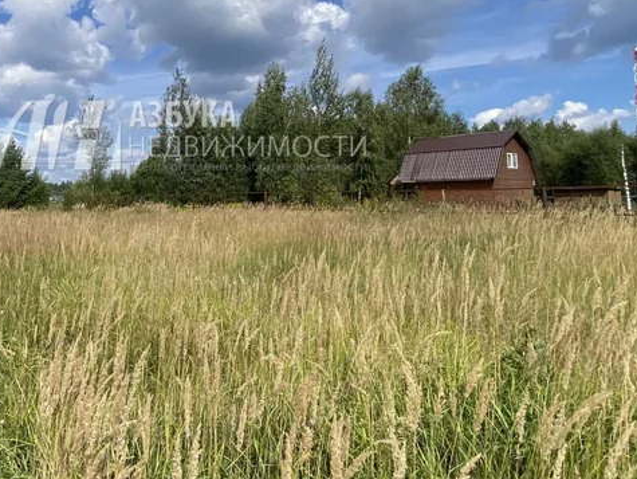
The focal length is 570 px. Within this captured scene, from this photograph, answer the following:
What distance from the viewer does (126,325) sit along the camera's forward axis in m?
3.72

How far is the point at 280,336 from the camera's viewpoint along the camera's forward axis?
3.30 meters

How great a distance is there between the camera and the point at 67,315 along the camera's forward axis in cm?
391

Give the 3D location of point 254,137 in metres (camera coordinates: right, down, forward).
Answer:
(-2.98, -4.60, 25.49)

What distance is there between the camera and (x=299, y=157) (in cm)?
2565

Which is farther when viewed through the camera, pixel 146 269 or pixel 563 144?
pixel 563 144

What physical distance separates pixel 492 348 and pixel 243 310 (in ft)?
5.14

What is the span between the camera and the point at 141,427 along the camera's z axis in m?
2.20

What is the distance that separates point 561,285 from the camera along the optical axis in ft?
16.5

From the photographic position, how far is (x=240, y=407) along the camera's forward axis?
2616mm

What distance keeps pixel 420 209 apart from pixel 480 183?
811 inches

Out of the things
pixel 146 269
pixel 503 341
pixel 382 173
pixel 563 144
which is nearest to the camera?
pixel 503 341

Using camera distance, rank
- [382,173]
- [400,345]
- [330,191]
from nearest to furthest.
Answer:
1. [400,345]
2. [330,191]
3. [382,173]

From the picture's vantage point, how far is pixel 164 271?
509cm

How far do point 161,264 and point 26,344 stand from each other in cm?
208

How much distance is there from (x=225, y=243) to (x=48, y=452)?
5.32 m

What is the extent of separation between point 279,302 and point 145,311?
3.19ft

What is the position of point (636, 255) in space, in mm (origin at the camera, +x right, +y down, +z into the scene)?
(2850, 54, 6447)

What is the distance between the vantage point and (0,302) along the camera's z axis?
4.32 m

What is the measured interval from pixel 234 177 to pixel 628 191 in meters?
14.1

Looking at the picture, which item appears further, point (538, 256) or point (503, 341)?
point (538, 256)

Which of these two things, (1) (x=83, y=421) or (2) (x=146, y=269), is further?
(2) (x=146, y=269)

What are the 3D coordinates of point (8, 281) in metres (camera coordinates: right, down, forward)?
(-2.85, 0.42, 4.90)
